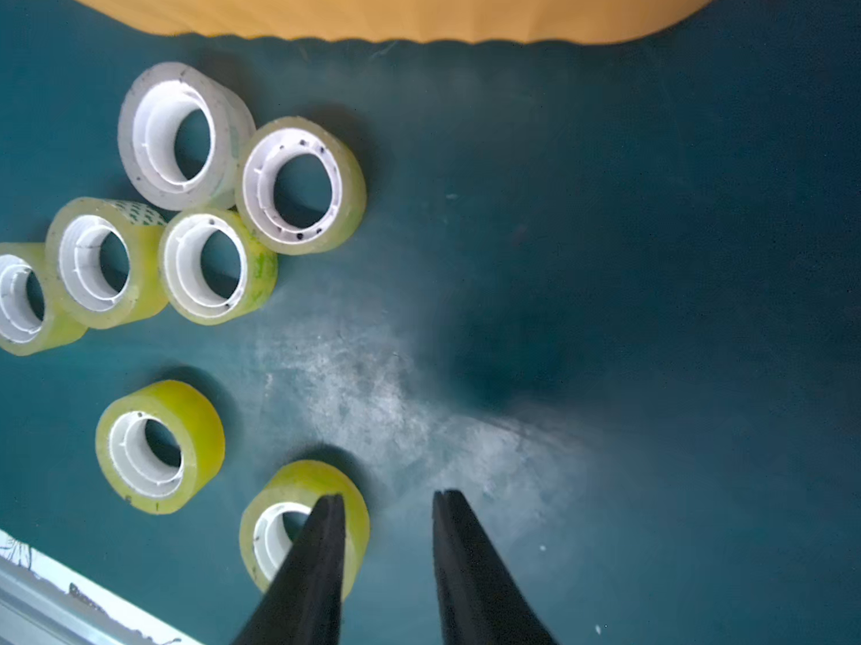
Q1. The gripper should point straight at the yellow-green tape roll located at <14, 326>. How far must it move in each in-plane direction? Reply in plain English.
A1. The sideways and vertical offset from the gripper's axis to the yellow-green tape roll located at <14, 326> is 16.2 cm to the left and 0.6 cm up.

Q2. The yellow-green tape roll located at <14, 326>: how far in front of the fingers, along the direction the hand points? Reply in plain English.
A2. The remaining forward travel before the fingers are even with the yellow-green tape roll located at <14, 326> is 8.6 cm.

